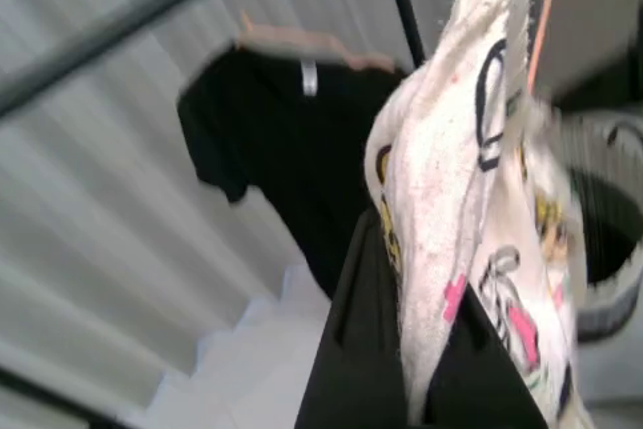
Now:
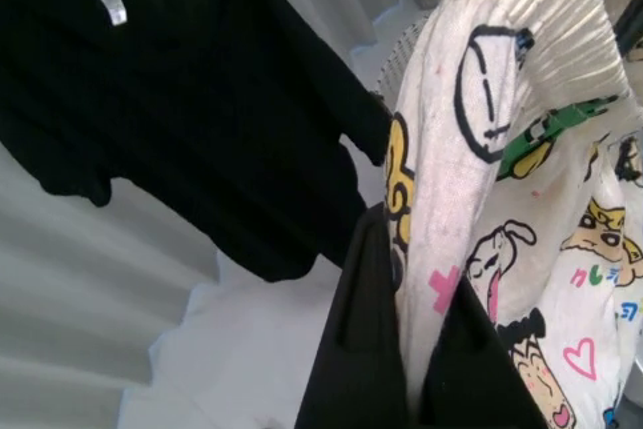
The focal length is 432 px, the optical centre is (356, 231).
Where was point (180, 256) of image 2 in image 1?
[253, 266]
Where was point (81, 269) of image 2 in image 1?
[170, 254]
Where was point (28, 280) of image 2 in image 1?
[126, 251]
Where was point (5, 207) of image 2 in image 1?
[131, 185]
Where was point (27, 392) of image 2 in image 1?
[91, 348]
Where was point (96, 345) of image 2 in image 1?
[158, 324]
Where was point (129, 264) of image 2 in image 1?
[209, 260]
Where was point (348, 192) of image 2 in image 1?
hidden
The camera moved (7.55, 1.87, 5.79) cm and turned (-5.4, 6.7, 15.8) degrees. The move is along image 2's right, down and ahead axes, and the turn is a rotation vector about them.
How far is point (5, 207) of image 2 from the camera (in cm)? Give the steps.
In image 1: (131, 185)
Lens distortion: too large to triangulate
Depth ≈ 103.9 cm
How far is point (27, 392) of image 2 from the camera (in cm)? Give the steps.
In image 1: (91, 348)
Lens distortion: too large to triangulate
Depth ≈ 121.5 cm
